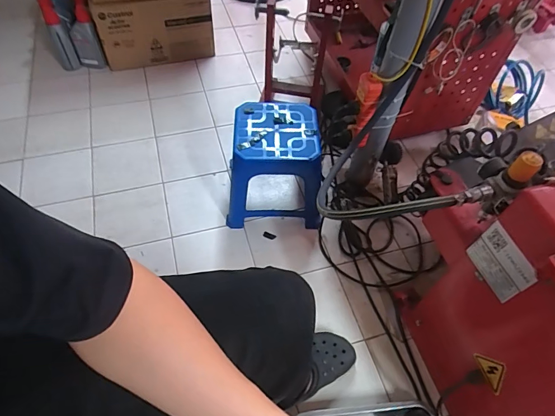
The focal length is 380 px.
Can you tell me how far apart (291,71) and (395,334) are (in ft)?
3.56

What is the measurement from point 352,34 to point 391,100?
0.95 metres

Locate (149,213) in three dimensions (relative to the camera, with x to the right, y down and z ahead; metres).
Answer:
(-0.376, 0.017, 1.110)

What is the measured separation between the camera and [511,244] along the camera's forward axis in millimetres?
567

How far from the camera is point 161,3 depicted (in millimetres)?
1376

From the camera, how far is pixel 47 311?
27.3 cm

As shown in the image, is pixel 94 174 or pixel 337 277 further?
pixel 94 174

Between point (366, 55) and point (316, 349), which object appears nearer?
point (316, 349)

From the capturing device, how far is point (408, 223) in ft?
3.69

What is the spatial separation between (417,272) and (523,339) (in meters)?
0.41

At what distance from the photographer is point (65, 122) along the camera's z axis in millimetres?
1340

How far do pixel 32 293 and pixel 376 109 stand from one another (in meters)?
0.83

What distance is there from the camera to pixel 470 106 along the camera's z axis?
126.1cm

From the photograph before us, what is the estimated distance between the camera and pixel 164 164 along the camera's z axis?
123.3 centimetres

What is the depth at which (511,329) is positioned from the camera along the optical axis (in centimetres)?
107.8

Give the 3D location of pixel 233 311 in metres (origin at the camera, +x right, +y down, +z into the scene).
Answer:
(-0.046, 0.107, 0.392)

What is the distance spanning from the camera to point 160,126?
1.32m

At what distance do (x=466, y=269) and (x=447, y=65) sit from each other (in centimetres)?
58.9

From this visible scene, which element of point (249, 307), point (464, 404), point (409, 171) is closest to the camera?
point (249, 307)

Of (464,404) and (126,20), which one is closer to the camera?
(464,404)

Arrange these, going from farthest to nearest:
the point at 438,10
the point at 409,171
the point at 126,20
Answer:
the point at 126,20
the point at 409,171
the point at 438,10

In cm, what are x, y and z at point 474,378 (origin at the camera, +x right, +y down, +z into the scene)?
(36.2, 31.3, 69.6)

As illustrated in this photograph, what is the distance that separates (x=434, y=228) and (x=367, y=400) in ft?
1.34
